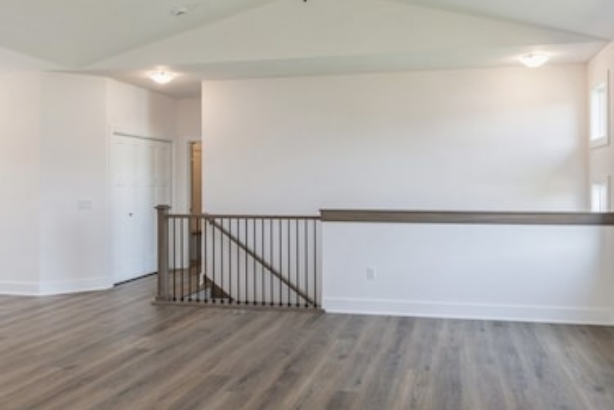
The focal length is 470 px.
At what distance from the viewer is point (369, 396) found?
10.0 ft

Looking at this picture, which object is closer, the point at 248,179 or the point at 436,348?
the point at 436,348

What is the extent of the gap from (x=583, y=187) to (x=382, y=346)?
3.19 metres

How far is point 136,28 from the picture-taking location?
17.0 feet

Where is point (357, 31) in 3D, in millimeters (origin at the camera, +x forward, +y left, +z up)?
(4912, -560, 1867)

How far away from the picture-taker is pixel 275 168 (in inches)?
247

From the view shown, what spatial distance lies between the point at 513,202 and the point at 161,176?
535 cm

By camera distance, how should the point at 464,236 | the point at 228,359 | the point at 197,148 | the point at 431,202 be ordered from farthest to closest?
the point at 197,148, the point at 431,202, the point at 464,236, the point at 228,359

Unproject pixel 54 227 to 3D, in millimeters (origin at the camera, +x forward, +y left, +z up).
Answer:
(6233, 3123, -258)

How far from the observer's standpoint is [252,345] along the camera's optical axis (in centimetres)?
412

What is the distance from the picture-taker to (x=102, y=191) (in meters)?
6.53

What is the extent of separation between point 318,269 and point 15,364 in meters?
3.25

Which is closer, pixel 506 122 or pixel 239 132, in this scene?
pixel 506 122

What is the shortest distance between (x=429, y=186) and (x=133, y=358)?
3.67 m

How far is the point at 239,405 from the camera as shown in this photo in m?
3.01

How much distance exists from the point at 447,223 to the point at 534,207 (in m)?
1.44

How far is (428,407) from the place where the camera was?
2.86 meters

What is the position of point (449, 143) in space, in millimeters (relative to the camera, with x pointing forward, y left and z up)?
(5577, -1770, 763)

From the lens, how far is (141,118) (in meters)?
7.16

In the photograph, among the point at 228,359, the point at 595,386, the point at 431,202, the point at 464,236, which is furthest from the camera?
the point at 431,202

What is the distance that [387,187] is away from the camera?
5.82m

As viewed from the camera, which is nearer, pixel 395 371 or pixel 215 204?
pixel 395 371

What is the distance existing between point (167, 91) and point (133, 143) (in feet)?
3.16
